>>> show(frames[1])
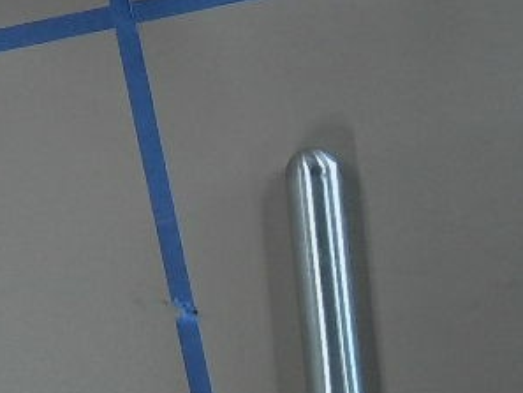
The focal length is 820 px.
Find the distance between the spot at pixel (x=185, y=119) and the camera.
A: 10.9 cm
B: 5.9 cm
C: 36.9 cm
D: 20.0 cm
C: 36.9 cm

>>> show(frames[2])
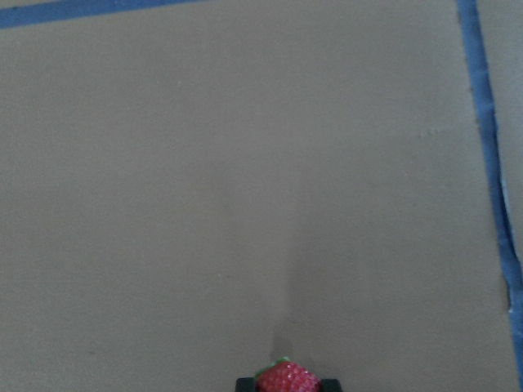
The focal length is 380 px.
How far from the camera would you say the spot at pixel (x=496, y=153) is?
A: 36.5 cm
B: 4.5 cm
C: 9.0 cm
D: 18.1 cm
D: 18.1 cm

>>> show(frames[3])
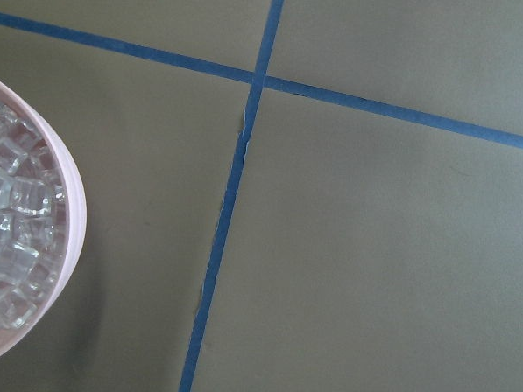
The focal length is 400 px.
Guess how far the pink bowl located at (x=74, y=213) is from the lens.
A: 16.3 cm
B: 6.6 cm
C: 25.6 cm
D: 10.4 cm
C: 25.6 cm

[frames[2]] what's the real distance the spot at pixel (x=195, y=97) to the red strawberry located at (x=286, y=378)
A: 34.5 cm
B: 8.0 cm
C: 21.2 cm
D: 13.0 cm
D: 13.0 cm

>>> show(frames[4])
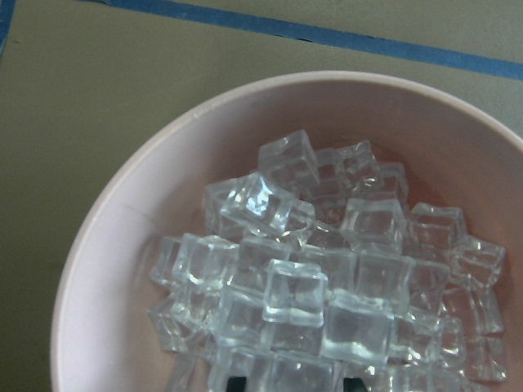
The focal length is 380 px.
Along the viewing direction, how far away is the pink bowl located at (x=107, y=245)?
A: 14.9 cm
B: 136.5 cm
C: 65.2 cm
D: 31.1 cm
A: 14.9 cm

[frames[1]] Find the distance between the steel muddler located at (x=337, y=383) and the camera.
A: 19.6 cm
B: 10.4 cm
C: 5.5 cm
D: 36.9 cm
D: 36.9 cm

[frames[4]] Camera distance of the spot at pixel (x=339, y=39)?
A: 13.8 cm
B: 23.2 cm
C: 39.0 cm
B: 23.2 cm

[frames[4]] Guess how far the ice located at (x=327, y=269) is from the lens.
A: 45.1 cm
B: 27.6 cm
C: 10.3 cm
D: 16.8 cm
D: 16.8 cm

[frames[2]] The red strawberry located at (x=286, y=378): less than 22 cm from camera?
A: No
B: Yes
B: Yes

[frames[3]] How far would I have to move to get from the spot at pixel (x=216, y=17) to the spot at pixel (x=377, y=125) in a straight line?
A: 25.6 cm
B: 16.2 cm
B: 16.2 cm

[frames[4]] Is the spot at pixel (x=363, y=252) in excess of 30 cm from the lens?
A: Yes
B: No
B: No

